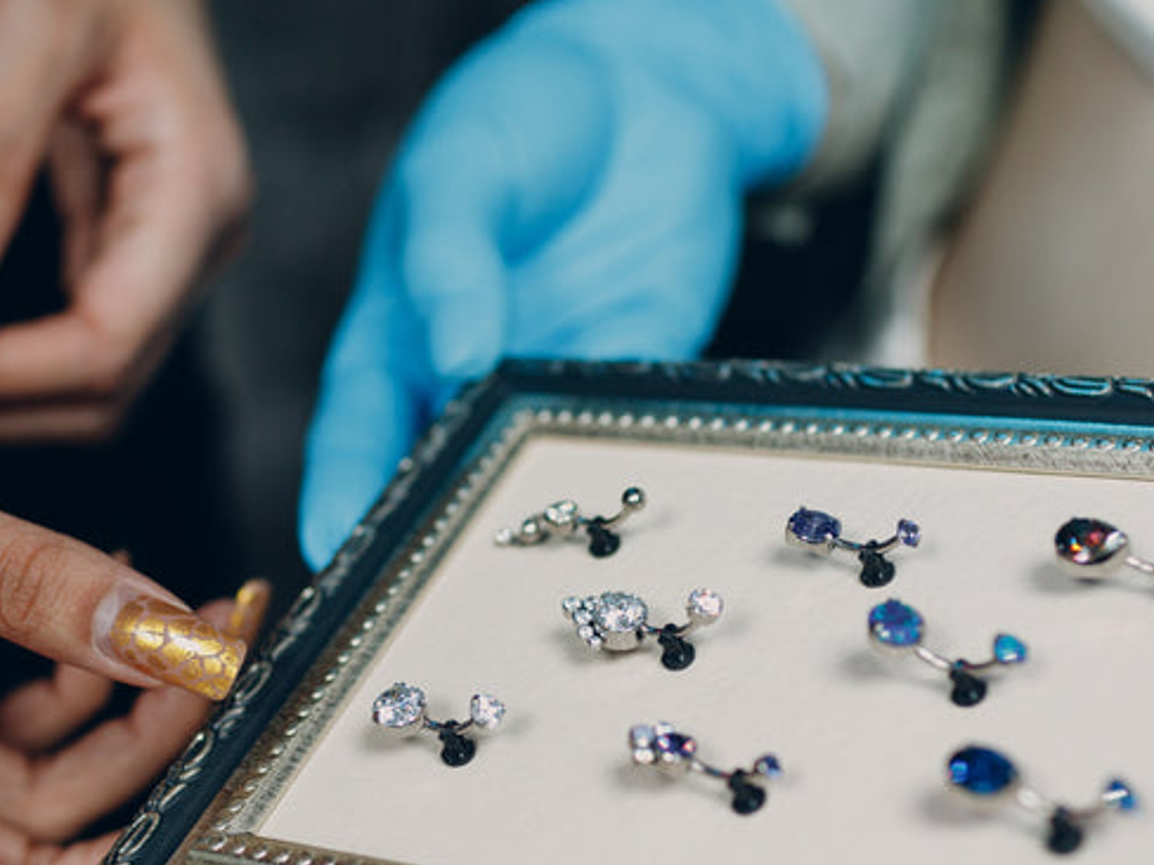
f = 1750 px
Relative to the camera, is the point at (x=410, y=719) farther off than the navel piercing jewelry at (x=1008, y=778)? Yes.
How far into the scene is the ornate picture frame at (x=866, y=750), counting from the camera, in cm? The ornate picture frame at (x=866, y=750) sits about 20 cm away.
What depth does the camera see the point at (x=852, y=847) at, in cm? I'd estimate 19 cm.
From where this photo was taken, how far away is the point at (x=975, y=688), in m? 0.20 m from the camera.
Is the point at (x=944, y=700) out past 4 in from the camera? Yes.
